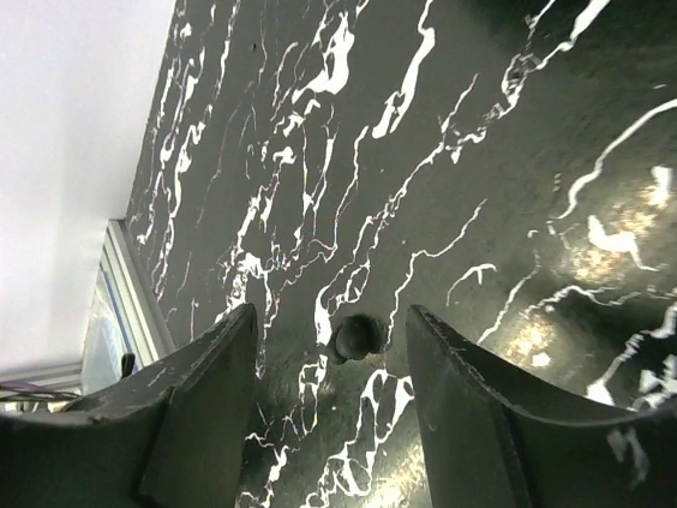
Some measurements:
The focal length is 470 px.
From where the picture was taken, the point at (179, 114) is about 40.3 centimeters away.
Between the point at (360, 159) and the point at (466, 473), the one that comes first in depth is the point at (466, 473).
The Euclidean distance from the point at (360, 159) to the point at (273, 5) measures 13.2 centimeters.
